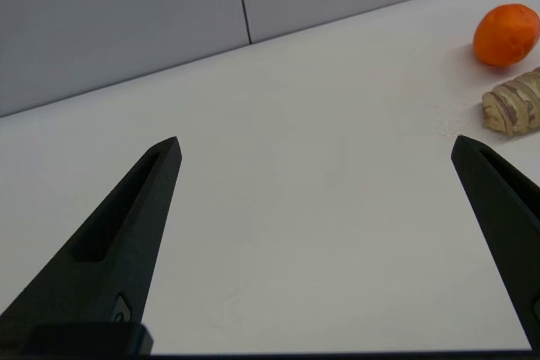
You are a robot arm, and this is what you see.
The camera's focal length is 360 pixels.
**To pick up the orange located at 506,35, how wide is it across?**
I'd say 7 cm.

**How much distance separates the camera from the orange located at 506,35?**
It's 45 cm away.

